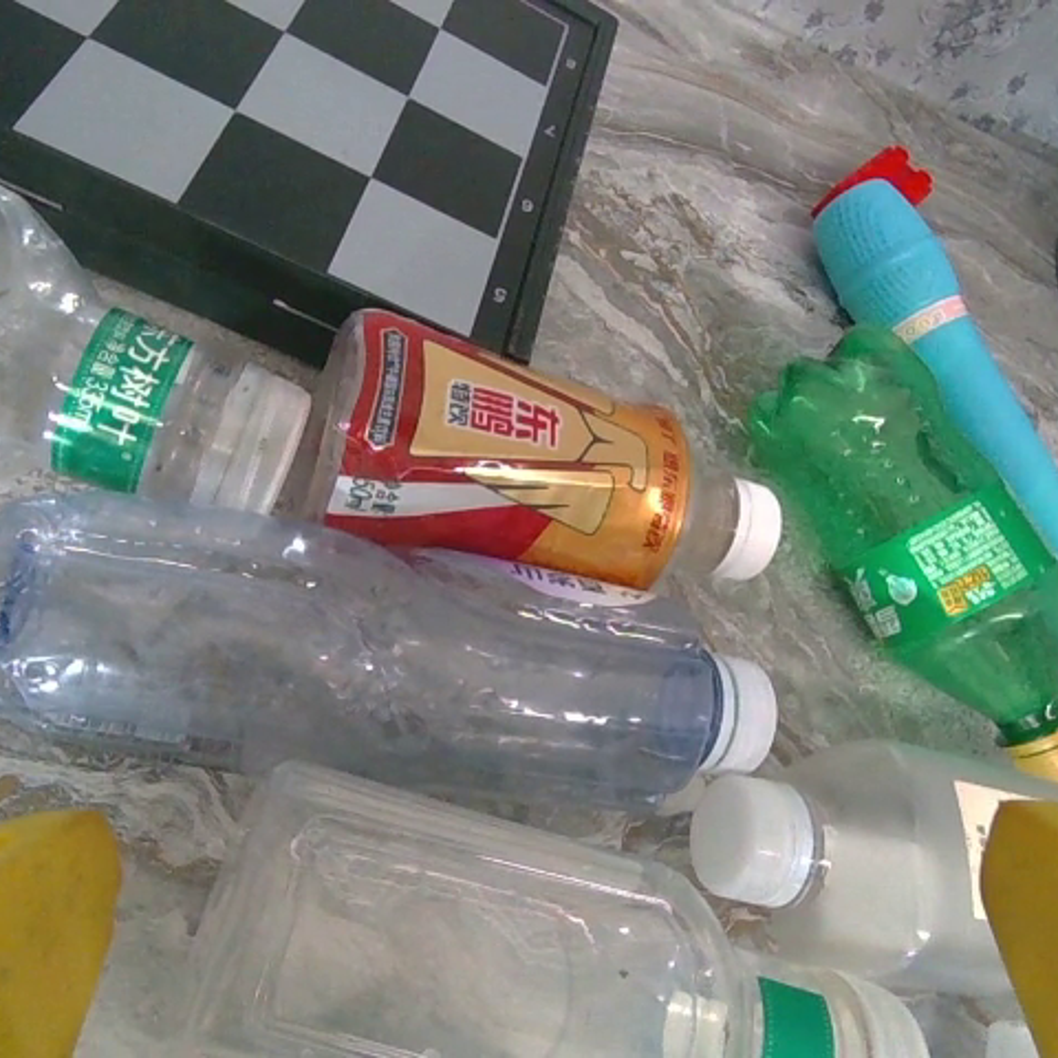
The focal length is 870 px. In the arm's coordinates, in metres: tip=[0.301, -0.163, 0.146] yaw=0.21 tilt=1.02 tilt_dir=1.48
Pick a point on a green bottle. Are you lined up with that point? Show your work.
Green bottle: at (931, 545)
Where the gripper would land, going straight down: (366, 912)
Error right in the image: about 0.167 m
Error up in the image: about 0.111 m
Image right, in the arm's axes = (cos(yaw), sin(yaw)) = (cos(0.21), sin(0.21)) = (0.978, 0.208)
Image up, in the arm's axes = (-sin(yaw), cos(yaw)) = (-0.208, 0.978)
Move = error right * image right + error up * image up = 0.167 * (0.978, 0.208) + 0.111 * (-0.208, 0.978) = (0.140, 0.143) m
Target = tip + move = (0.301, -0.163) + (0.140, 0.143) = (0.441, -0.020) m
Distance to move = sqrt(0.140^2 + 0.143^2) = 0.200 m
Lined up (within 0.02 m)? 0.200 >= 0.02, so no
